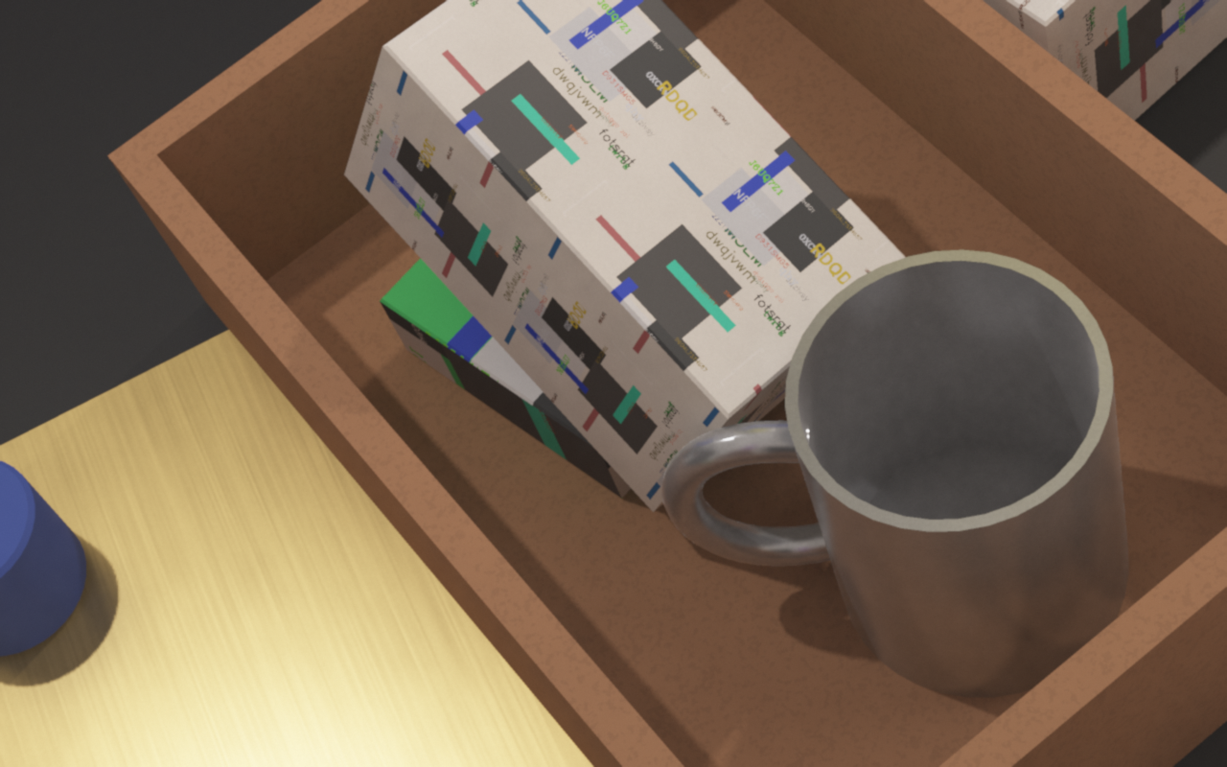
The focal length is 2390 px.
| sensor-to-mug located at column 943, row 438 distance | 63.2cm |
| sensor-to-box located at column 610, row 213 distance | 57.5cm |
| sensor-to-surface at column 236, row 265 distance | 63.4cm |
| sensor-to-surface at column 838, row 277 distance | 58.4cm |
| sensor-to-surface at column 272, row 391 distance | 70.3cm |
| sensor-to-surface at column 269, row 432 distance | 69.6cm |
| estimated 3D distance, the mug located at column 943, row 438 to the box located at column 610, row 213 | 11.8cm |
